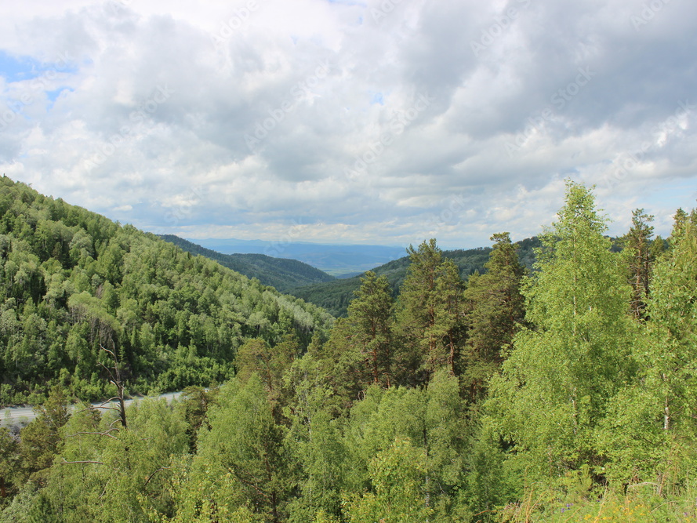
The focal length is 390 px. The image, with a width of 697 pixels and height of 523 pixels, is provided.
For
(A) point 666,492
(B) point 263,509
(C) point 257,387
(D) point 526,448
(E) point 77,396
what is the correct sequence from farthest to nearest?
1. (E) point 77,396
2. (C) point 257,387
3. (B) point 263,509
4. (D) point 526,448
5. (A) point 666,492

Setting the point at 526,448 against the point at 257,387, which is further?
the point at 257,387

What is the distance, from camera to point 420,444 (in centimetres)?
2137

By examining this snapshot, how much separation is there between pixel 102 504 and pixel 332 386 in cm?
1982

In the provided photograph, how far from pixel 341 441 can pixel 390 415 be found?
2.94 meters

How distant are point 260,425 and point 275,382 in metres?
17.0

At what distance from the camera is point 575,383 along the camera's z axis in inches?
498

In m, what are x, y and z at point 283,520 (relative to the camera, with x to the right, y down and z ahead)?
(-3.06, 12.14, 17.98)

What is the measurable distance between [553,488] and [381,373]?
2047cm

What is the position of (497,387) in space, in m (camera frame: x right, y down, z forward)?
(5.77, 4.92, 15.21)

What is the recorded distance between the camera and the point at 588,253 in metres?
12.8

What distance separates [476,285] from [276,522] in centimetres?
2083

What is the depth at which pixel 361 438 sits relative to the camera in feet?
73.3

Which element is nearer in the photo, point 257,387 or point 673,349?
point 673,349

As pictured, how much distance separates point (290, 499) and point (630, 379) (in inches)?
613

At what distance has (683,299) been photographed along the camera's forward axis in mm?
10868

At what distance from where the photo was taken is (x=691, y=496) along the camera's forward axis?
311 inches

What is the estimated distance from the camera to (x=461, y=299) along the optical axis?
33146 mm

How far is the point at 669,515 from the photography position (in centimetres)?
718

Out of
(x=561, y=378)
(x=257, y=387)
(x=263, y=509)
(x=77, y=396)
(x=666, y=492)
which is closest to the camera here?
(x=666, y=492)

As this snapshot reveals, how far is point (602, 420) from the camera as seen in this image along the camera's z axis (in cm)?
1170

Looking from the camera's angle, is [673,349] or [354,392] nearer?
[673,349]

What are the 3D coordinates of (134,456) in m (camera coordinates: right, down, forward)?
(-8.56, 7.82, 15.12)
